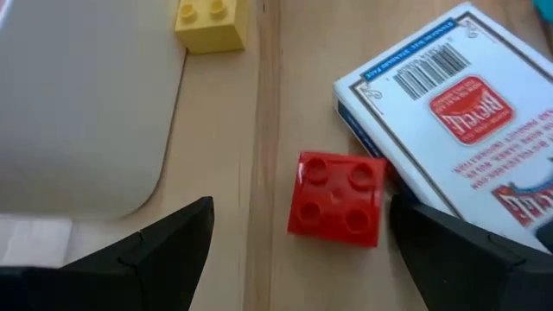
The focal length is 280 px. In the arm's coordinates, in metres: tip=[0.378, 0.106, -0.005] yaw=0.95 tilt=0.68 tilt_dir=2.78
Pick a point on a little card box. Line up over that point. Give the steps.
Little card box: pixel (449, 112)
Going straight down, the gripper lands at: (304, 206)
Gap right in the picture ~ 0.056 m
Gap up in the picture ~ 0.032 m
Picture right, in the arm's axes = (cos(yaw), sin(yaw)) = (cos(0.95), sin(0.95)) = (0.582, 0.813)
Picture up, in the arm's axes = (-sin(yaw), cos(yaw)) = (-0.813, 0.582)
Move = gap right * picture right + gap up * picture up = 0.056 * (0.582, 0.813) + 0.032 * (-0.813, 0.582) = (0.007, 0.064) m
Goal = tip + move = (0.378, 0.106) + (0.007, 0.064) = (0.385, 0.170) m
Length of the move = sqrt(0.007**2 + 0.064**2) = 0.064 m
Lined up before the move (within 0.02 m)? 0.064 >= 0.02, so no
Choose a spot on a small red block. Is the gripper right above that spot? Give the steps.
Small red block: pixel (336, 199)
Going straight down, the gripper lands at: (304, 206)
Gap right in the picture ~ 0.012 m
Gap up in the picture ~ 0.002 m
Picture right, in the arm's axes = (cos(yaw), sin(yaw)) = (cos(0.95), sin(0.95)) = (0.582, 0.813)
Picture up, in the arm's axes = (-sin(yaw), cos(yaw)) = (-0.813, 0.582)
Move = gap right * picture right + gap up * picture up = 0.012 * (0.582, 0.813) + 0.002 * (-0.813, 0.582) = (0.005, 0.011) m
Goal = tip + move = (0.378, 0.106) + (0.005, 0.011) = (0.383, 0.117) m
Length of the move = sqrt(0.005**2 + 0.011**2) = 0.012 m
Lined up (within 0.02 m)? 0.012 < 0.02, so yes
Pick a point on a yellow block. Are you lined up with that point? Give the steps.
Yellow block: pixel (212, 20)
Going straight down, the gripper lands at: (304, 206)
Gap right in the picture ~ -0.043 m
Gap up in the picture ~ 0.092 m
Picture right, in the arm's axes = (cos(yaw), sin(yaw)) = (cos(0.95), sin(0.95)) = (0.582, 0.813)
Picture up, in the arm's axes = (-sin(yaw), cos(yaw)) = (-0.813, 0.582)
Move = gap right * picture right + gap up * picture up = -0.043 * (0.582, 0.813) + 0.092 * (-0.813, 0.582) = (-0.100, 0.019) m
Goal = tip + move = (0.378, 0.106) + (-0.100, 0.019) = (0.278, 0.125) m
Length of the move = sqrt((-0.100)**2 + 0.019**2) = 0.102 m
Lined up (within 0.02 m)? 0.102 >= 0.02, so no
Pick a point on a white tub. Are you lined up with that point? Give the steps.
White tub: pixel (78, 95)
Going straight down, the gripper lands at: (304, 206)
Gap right in the picture ~ -0.070 m
Gap up in the picture ~ 0.034 m
Picture right, in the arm's axes = (cos(yaw), sin(yaw)) = (cos(0.95), sin(0.95)) = (0.582, 0.813)
Picture up, in the arm's axes = (-sin(yaw), cos(yaw)) = (-0.813, 0.582)
Move = gap right * picture right + gap up * picture up = -0.070 * (0.582, 0.813) + 0.034 * (-0.813, 0.582) = (-0.068, -0.037) m
Goal = tip + move = (0.378, 0.106) + (-0.068, -0.037) = (0.310, 0.069) m
Length of the move = sqrt((-0.068)**2 + (-0.037)**2) = 0.077 m
Lined up (within 0.02 m)? 0.077 >= 0.02, so no
